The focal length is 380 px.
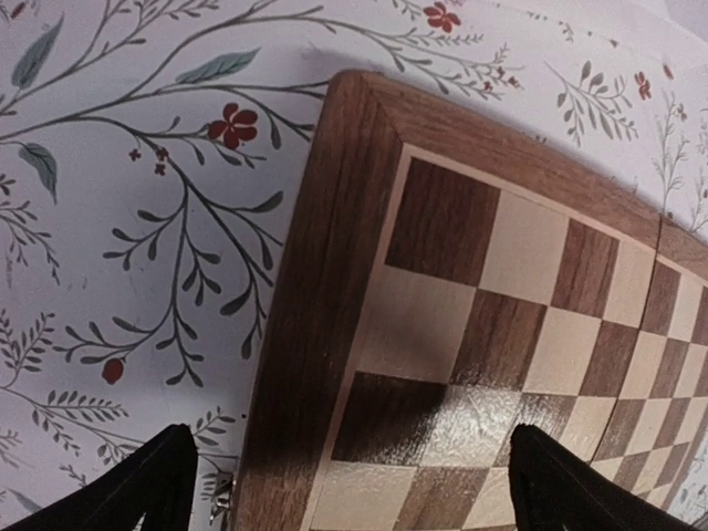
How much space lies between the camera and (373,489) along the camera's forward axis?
10.8 centimetres

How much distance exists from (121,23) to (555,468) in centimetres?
19.0

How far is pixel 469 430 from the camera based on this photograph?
0.367ft

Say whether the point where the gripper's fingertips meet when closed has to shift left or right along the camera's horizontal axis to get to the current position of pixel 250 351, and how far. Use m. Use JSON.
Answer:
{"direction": "left", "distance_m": 0.034}

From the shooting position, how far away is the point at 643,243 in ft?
0.400

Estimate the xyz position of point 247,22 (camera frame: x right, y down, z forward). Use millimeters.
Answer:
(-36, -83, 111)

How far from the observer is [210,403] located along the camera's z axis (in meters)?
0.120

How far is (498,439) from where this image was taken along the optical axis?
11.5cm

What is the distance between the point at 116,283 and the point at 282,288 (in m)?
0.062

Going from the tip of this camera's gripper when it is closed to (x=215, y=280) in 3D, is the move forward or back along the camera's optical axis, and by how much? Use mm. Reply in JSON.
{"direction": "forward", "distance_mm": 24}

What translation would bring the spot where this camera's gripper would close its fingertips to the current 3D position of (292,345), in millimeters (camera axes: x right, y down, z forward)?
(-16, -29, 5)

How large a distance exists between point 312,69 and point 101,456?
0.544 ft

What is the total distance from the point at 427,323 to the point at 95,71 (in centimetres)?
14.1

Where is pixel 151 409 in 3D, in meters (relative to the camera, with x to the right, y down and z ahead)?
(-0.072, 0.054, 0.116)

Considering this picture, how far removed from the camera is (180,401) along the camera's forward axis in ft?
0.386

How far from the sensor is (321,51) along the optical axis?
0.384 ft

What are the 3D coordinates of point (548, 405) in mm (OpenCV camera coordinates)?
(72, 53, 118)

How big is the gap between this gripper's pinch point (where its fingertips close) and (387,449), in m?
0.019

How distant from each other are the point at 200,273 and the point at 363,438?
0.073 meters

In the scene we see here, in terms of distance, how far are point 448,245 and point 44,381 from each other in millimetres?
153

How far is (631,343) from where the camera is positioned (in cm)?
12.5

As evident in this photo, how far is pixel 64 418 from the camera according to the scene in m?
0.108
